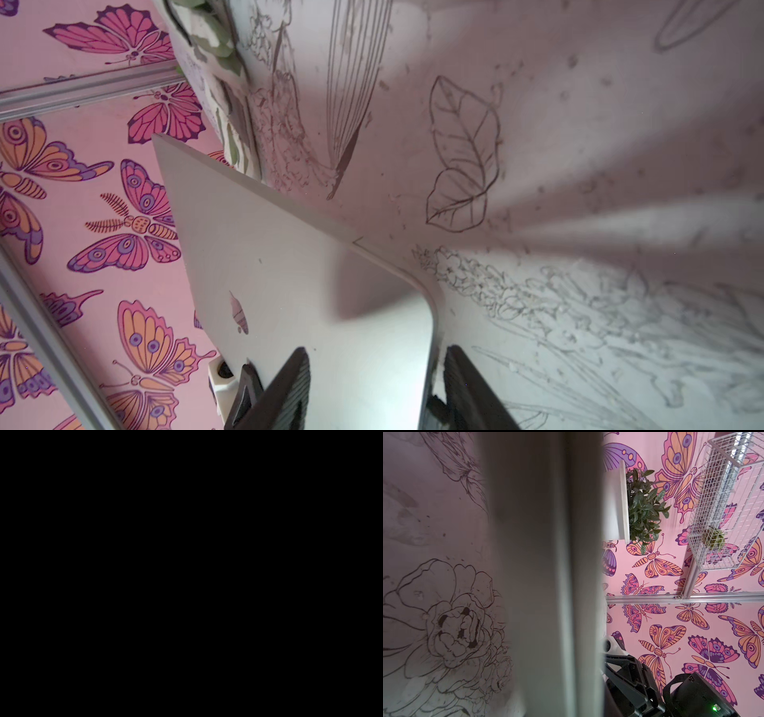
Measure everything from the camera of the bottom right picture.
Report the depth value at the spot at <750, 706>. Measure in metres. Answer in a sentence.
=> I'd estimate 0.541 m.
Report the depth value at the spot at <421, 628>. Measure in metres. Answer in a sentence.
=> I'd estimate 0.108 m.
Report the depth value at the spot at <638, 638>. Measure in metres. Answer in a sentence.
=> I'd estimate 0.757 m.
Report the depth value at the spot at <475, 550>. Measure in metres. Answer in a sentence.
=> I'd estimate 0.152 m.
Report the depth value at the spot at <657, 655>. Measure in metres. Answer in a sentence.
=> I'd estimate 0.695 m.
